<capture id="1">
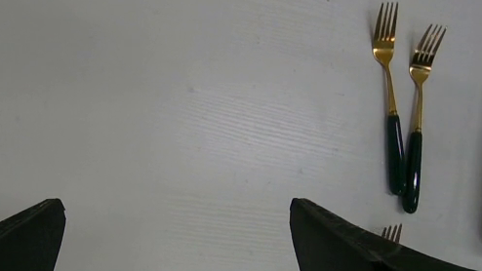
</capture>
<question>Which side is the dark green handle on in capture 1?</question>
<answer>Right</answer>
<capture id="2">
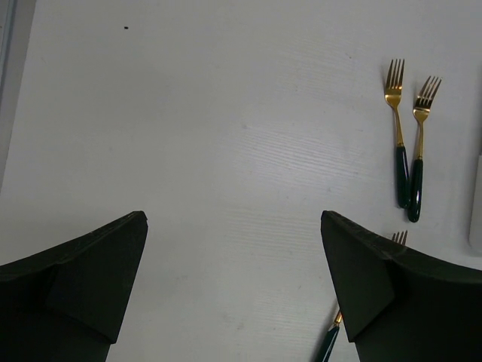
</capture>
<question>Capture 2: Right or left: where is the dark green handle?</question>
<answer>Right</answer>
